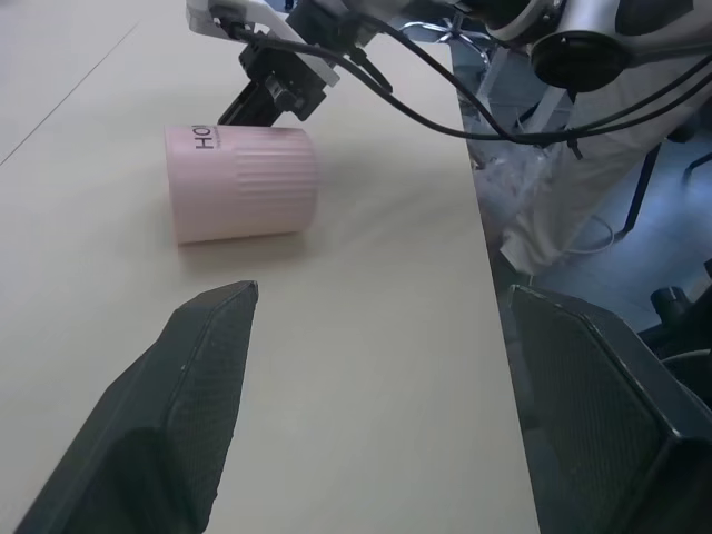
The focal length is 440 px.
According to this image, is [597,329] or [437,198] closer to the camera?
[597,329]

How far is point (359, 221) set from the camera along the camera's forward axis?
1.125 feet

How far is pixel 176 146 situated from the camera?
10.69 inches

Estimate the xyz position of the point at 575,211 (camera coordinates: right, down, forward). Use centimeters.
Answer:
(51.7, -13.4, 102.7)

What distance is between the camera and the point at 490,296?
317mm

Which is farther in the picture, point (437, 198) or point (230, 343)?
point (437, 198)

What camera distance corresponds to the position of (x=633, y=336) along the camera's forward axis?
7.0 centimetres

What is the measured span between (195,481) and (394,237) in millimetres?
285

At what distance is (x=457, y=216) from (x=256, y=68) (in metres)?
0.193

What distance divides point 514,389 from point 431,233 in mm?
136

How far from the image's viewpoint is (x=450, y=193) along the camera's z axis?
1.265 feet

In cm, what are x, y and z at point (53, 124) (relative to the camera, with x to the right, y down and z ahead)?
(-26.7, -12.8, 38.3)

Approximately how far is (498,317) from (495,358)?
0.114 ft

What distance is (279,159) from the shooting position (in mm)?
285

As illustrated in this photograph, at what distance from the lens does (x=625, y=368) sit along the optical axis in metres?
0.064

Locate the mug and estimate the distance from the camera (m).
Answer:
[239,185], 0.281 m

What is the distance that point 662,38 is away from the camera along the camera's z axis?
0.314 meters

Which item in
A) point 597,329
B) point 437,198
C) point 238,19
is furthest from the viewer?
point 437,198
